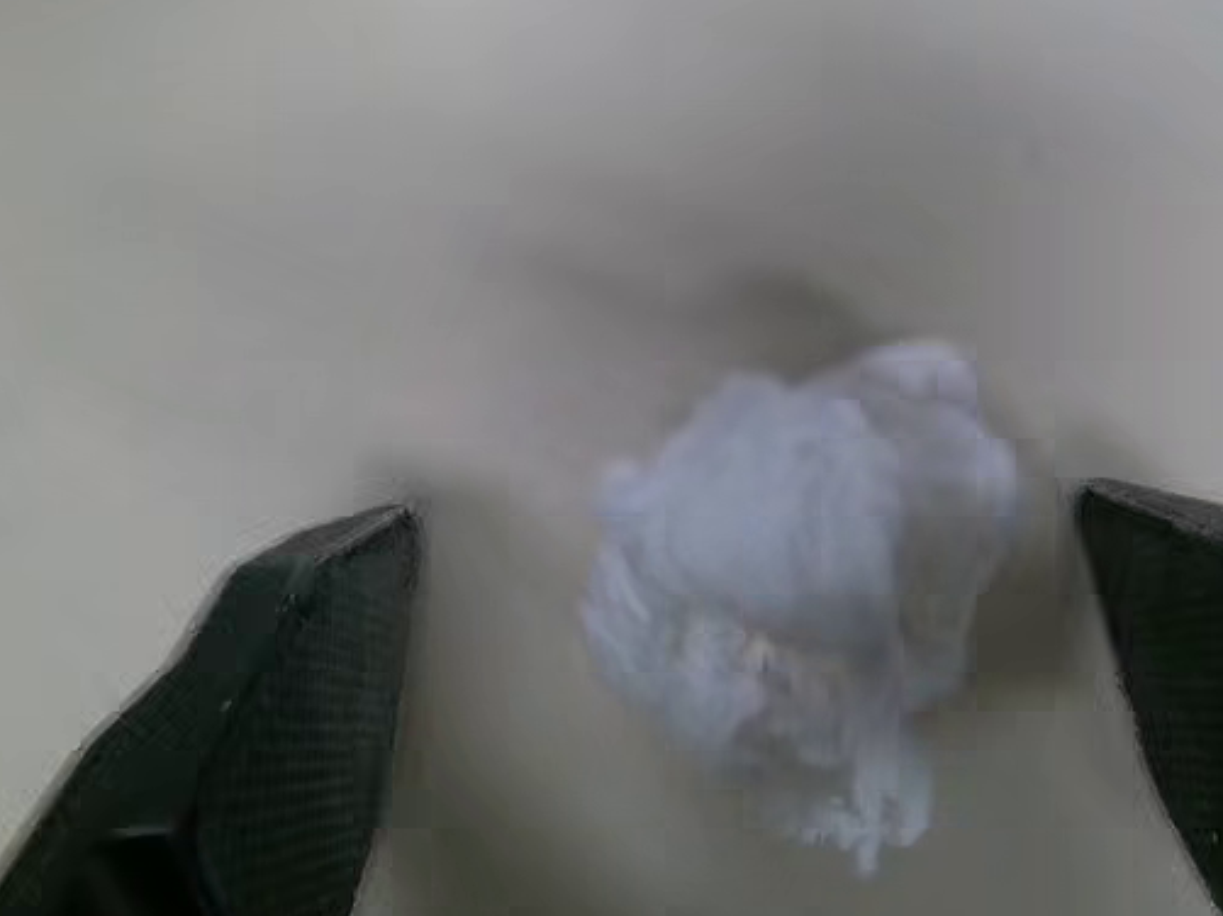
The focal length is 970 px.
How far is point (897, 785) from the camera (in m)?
0.09
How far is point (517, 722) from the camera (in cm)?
9.6
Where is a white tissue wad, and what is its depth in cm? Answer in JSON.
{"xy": [797, 561], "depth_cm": 9.0}
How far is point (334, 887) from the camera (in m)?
0.07
